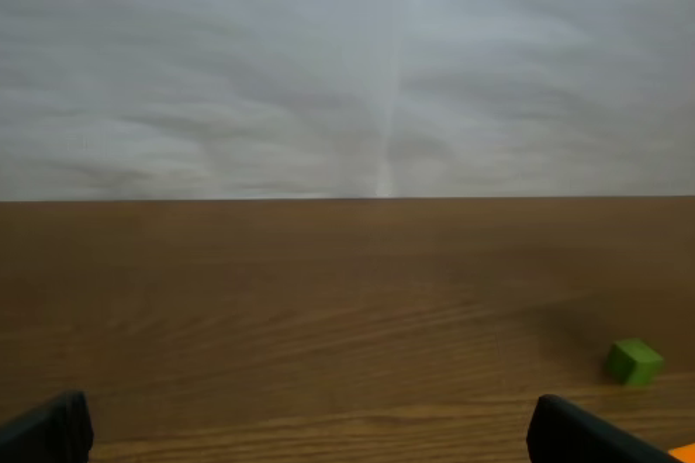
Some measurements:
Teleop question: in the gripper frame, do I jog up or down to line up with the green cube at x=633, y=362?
down
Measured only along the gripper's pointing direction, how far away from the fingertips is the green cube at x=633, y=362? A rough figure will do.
about 23 centimeters
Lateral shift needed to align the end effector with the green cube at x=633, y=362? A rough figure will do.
25 centimeters to the right
